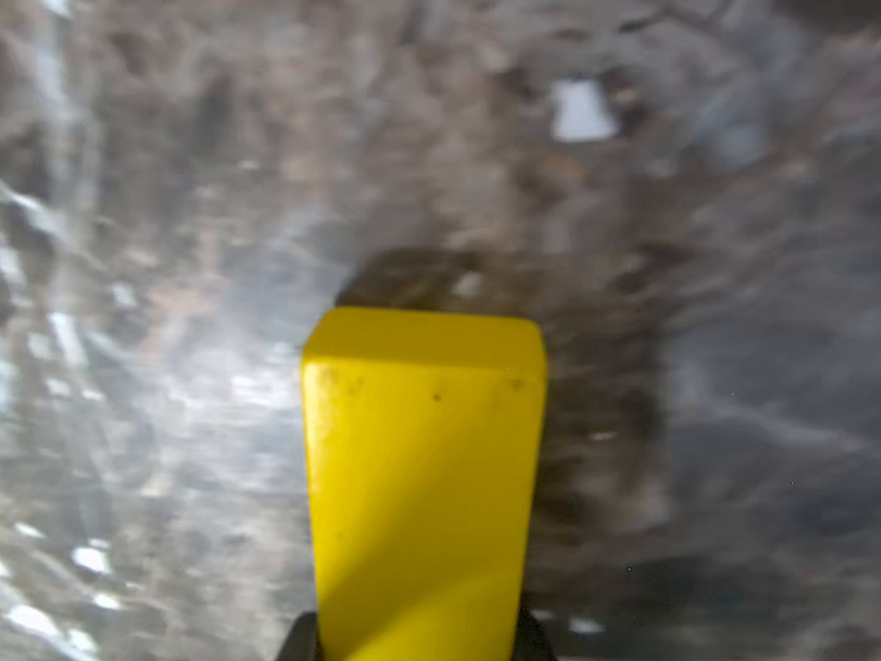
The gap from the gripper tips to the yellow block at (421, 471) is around 4 cm.
